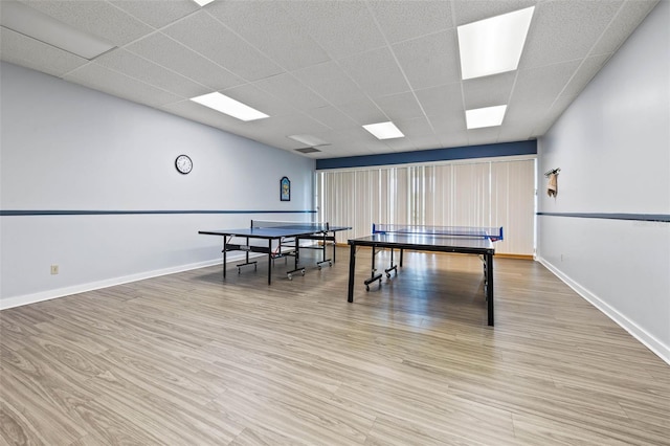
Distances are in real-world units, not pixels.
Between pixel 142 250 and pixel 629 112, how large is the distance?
19.5 ft

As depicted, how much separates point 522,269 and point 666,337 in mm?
3246

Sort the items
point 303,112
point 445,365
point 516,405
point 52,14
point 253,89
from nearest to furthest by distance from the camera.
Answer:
point 516,405
point 445,365
point 52,14
point 253,89
point 303,112

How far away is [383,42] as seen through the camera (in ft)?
8.52

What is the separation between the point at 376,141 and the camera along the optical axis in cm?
639

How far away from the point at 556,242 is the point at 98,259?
6.88 metres

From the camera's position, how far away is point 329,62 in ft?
9.70

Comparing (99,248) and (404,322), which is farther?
(99,248)

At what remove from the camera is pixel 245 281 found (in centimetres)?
414

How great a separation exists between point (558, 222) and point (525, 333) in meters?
3.07

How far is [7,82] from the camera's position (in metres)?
3.01

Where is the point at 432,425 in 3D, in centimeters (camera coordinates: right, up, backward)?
(47, -97, -134)

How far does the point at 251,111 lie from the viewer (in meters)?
4.53

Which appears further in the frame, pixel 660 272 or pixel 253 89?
pixel 253 89

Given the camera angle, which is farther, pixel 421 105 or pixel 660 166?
pixel 421 105

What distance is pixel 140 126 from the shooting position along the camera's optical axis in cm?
423

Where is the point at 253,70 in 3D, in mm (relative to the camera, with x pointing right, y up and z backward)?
(-912, 1712, -3148)

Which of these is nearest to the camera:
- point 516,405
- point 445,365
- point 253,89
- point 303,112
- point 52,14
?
point 516,405

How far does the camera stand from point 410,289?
12.1ft

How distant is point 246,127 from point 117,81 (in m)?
2.14

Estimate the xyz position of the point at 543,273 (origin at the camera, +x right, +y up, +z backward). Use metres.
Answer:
(3.45, -0.84, -4.63)

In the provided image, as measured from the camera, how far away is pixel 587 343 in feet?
7.16

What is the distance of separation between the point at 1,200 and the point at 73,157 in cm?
84
